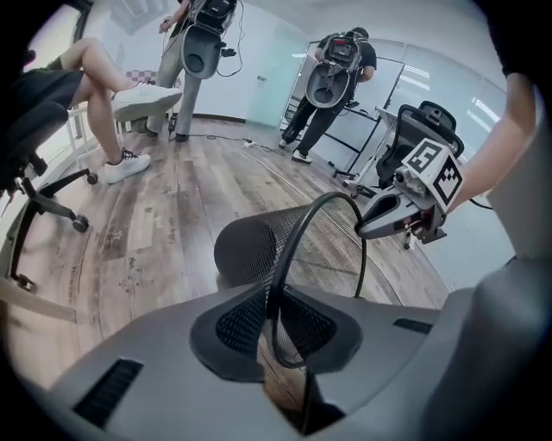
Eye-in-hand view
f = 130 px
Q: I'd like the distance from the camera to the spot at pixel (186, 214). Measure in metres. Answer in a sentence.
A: The distance between the lens and the spot at pixel (186, 214) is 0.453m.
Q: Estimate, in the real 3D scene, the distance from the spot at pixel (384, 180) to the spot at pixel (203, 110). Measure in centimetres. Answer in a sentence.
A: The 3D distance between the spot at pixel (384, 180) and the spot at pixel (203, 110) comes to 294.6cm.
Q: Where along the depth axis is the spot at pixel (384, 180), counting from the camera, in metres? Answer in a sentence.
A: Measured from the camera, the spot at pixel (384, 180) is 0.870m away.
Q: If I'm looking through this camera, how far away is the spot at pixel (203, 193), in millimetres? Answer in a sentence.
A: In camera coordinates, the spot at pixel (203, 193) has a depth of 565mm.
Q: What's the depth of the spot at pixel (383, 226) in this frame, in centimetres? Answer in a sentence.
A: The spot at pixel (383, 226) sits 16.3cm from the camera.
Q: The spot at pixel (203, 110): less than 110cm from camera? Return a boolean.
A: False
